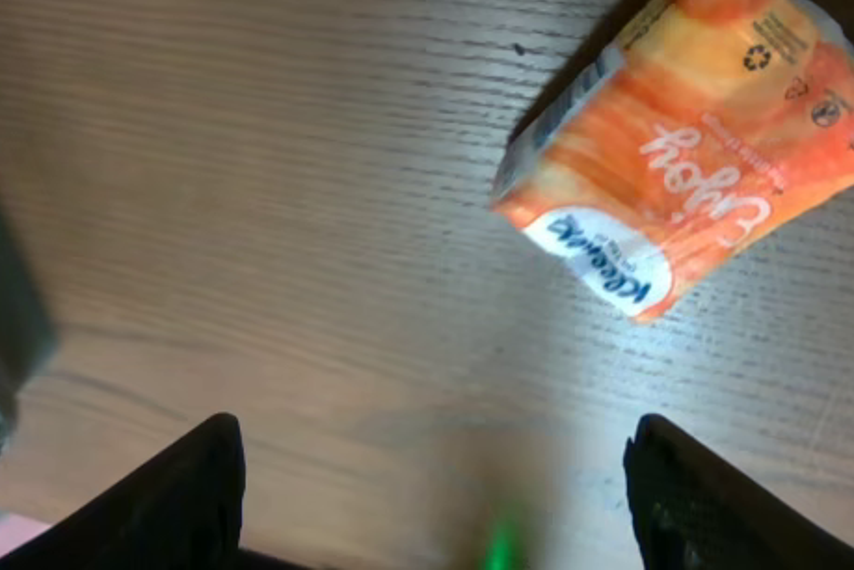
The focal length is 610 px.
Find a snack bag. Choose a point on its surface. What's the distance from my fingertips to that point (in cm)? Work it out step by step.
Where the fingertips would meet: at (423, 449), depth ~ 9.5 cm
Snack bag: at (730, 116), depth ~ 11.3 cm
Forward = object depth - fingertip depth = 11.3 - 9.5 = 1.8 cm
Right of the fingertips ~ 5.8 cm
Down from the fingertips ~ -5.6 cm
Total distance = sqrt(forward**2 + right**2 + down**2) = sqrt(1.8**2 + 5.8**2 + (-5.6)**2) = 8.3 cm
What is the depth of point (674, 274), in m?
0.134
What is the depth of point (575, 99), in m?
0.131
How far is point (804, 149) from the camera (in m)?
0.112
